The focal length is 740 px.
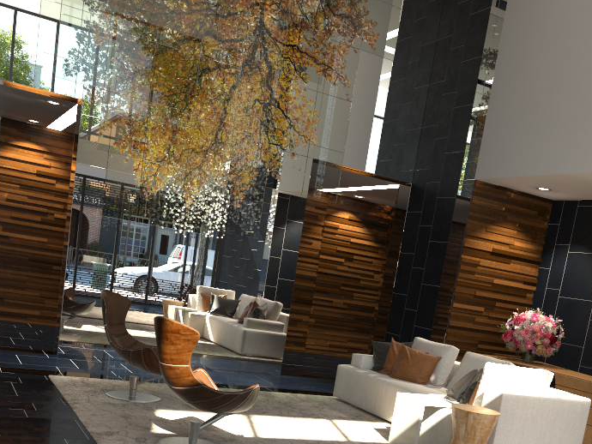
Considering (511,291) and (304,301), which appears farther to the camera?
(304,301)

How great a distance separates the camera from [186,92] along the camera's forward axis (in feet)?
27.0

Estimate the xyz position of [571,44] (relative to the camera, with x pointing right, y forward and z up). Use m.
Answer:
(2.88, 8.24, 1.80)

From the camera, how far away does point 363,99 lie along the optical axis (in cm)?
1015

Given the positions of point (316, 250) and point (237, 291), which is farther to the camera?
point (316, 250)

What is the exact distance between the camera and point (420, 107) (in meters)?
10.5

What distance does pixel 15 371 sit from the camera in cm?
712

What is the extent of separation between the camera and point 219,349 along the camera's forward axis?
30.5 ft

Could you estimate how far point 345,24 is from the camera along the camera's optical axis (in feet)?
29.5

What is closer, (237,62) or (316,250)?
(237,62)

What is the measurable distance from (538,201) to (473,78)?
1.72m

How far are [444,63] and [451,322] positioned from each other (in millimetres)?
3443

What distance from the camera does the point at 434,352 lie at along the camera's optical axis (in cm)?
774

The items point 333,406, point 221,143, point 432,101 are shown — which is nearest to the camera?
point 333,406

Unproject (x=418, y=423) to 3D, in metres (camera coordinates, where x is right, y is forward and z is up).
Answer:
(1.02, 5.96, -1.64)

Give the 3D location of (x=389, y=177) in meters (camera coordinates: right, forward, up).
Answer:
(1.27, 10.34, 0.58)

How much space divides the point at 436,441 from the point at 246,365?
3895mm

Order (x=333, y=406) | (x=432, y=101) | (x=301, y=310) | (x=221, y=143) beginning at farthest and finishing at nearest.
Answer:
(x=301, y=310) > (x=432, y=101) > (x=221, y=143) > (x=333, y=406)

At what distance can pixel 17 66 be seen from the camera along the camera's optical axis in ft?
27.6

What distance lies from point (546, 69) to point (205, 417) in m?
5.29

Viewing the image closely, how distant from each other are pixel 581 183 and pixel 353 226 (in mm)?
5595

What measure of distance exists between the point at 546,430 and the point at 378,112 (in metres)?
5.38

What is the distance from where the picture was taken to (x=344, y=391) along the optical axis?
8078 millimetres
